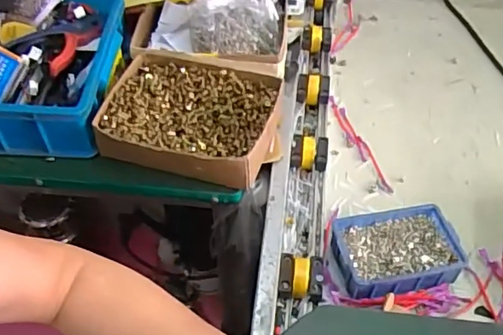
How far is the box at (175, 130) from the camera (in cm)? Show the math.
Edges: (94, 118), (279, 154)
True size ≈ 24.7 cm
Apparent size = √((279 − 94)² + (154 − 118)²) = 188 px
Focal length ≈ 530 px
Distance = focal length × true size / apparent size = 530 × 24.7 / 188 = 69.6 cm
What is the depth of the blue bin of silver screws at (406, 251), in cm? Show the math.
Edges: (335, 262), (459, 240)
True size ≈ 15.9 cm
Apparent size = √((459 − 335)² + (262 − 240)²) = 126 px
Distance = focal length × true size / apparent size = 530 × 15.9 / 126 = 66.9 cm
